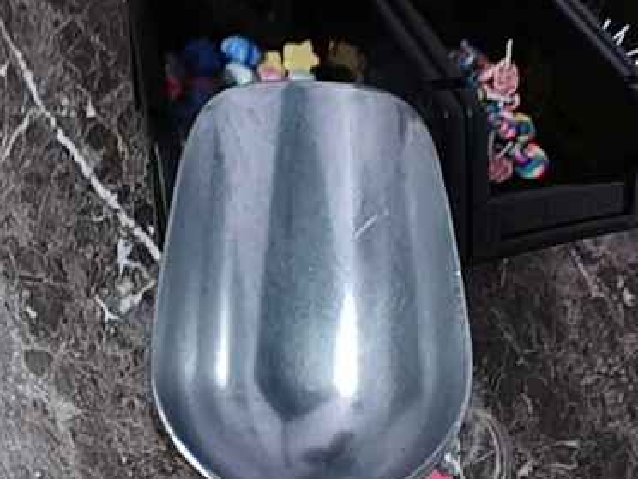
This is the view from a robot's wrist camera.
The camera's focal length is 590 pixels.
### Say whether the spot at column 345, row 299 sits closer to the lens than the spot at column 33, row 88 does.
Yep

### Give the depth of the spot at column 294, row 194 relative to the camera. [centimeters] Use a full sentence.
From the viewpoint of this photo, the spot at column 294, row 194 is 11.6 centimeters away.

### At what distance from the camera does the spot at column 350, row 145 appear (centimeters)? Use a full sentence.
The depth of the spot at column 350, row 145 is 12.2 centimeters.

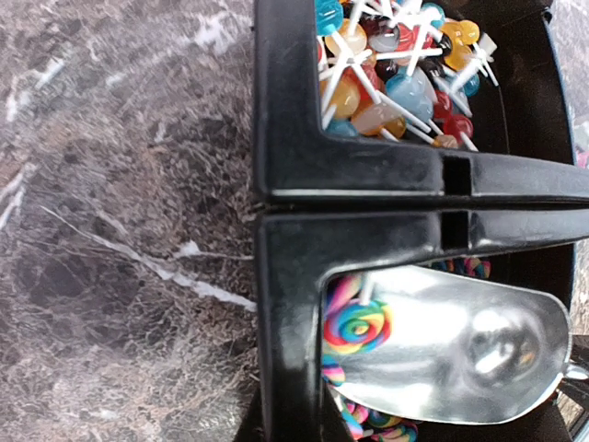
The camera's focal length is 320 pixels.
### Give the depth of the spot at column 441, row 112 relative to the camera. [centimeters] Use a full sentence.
From the viewpoint of this photo, the spot at column 441, row 112 is 12.3 centimeters away.

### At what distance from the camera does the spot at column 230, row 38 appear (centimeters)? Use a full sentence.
The depth of the spot at column 230, row 38 is 14.3 centimeters.

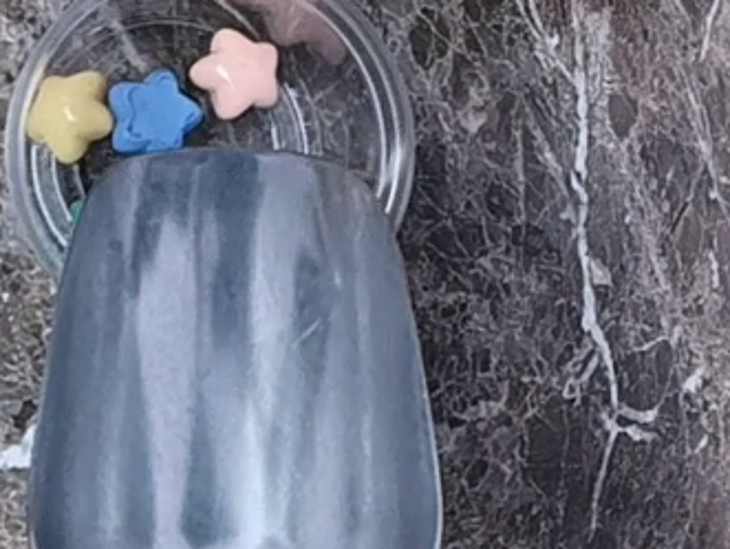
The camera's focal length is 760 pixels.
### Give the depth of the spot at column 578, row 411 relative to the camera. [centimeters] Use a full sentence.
From the viewpoint of this photo, the spot at column 578, row 411 is 27.1 centimeters away.

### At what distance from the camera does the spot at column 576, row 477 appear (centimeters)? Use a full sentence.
The depth of the spot at column 576, row 477 is 27.5 centimeters.

